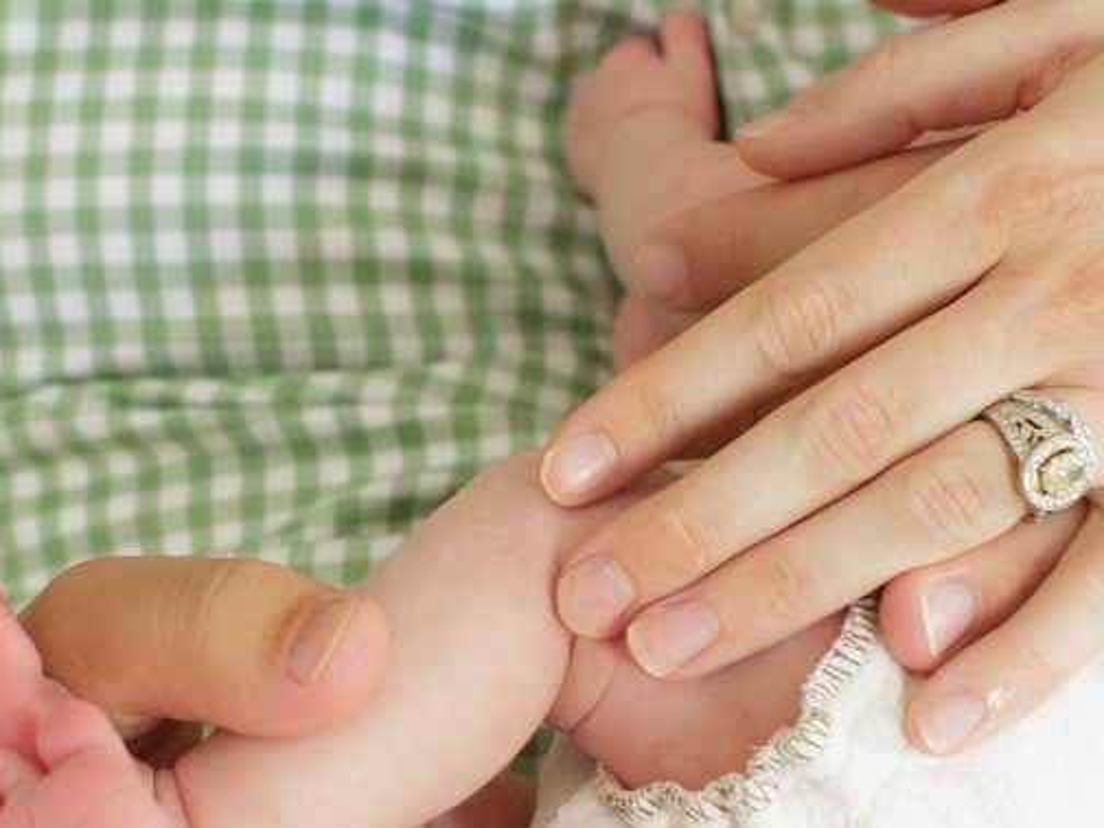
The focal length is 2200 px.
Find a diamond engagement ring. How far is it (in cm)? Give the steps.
Position in the image: (1045, 450)
Edge pixels: (1019, 393), (1070, 504)
Size in the image = √((1070 - 1019)² + (504 - 393)²) = 122 px
True size ≈ 2.1 cm
Depth = focal length · true size / size in the image = 2200 · 2.1 / 122 = 37.9 cm
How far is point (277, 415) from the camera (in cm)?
51.1
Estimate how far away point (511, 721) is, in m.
0.391
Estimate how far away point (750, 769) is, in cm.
38.4
